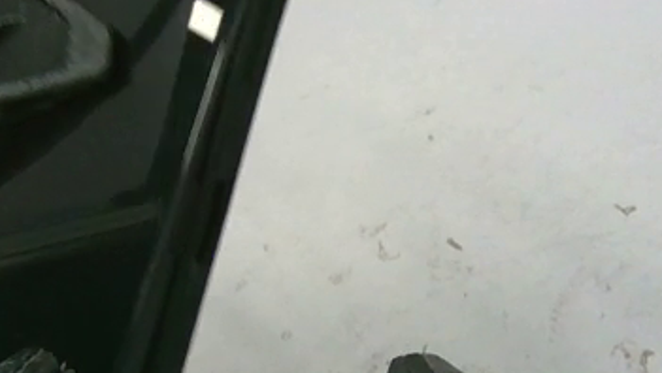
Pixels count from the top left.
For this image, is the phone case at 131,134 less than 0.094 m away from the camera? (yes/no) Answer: No.
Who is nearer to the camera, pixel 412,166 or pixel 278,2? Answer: Pixel 278,2 is in front.
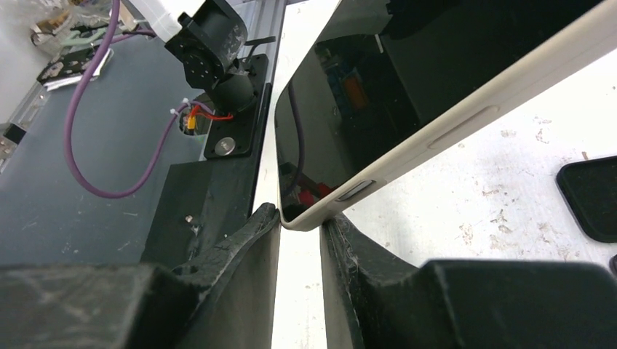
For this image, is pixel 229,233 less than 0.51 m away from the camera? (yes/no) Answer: Yes.
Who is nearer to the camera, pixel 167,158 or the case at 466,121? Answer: The case at 466,121 is in front.
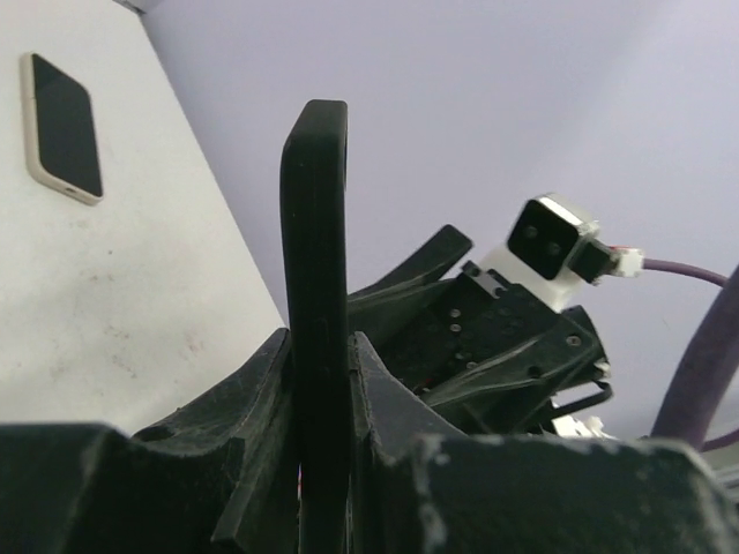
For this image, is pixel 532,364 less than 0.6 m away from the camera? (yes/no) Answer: Yes.
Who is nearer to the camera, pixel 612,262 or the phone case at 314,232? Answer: The phone case at 314,232 is in front.
